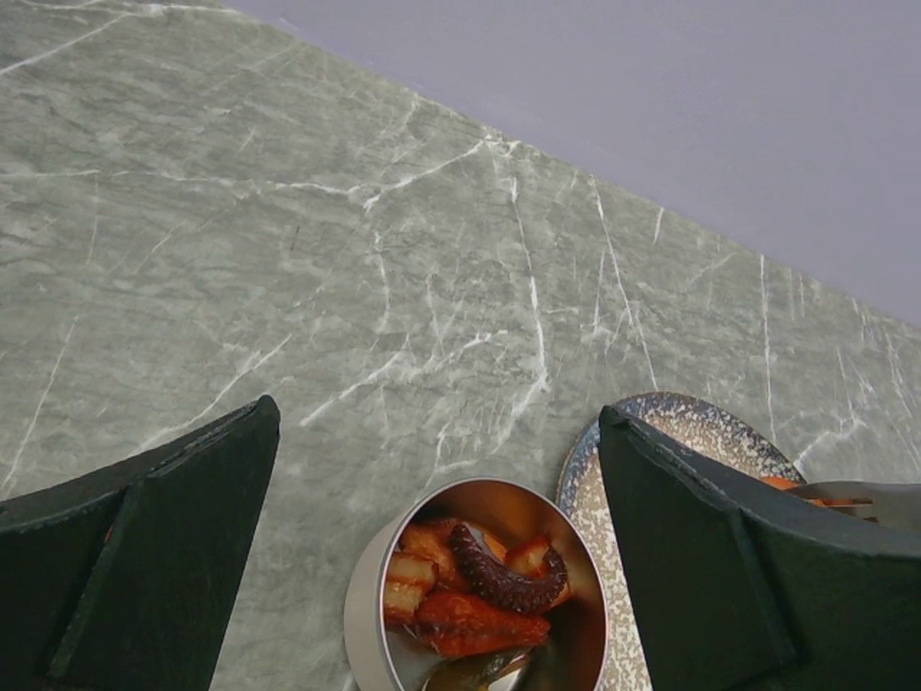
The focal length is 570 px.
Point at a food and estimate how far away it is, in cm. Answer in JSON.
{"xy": [471, 596], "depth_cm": 27.1}
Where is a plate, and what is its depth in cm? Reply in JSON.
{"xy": [692, 421], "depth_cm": 43.7}
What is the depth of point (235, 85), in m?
0.41
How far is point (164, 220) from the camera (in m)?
0.34
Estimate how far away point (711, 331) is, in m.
0.53
